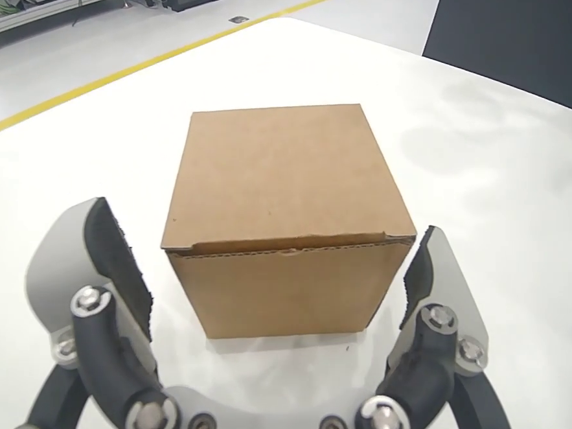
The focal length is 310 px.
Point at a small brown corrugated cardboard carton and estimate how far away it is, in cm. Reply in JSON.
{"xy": [291, 230], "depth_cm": 9.9}
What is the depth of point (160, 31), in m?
2.274
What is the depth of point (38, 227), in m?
0.215
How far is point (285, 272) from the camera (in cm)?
10.9
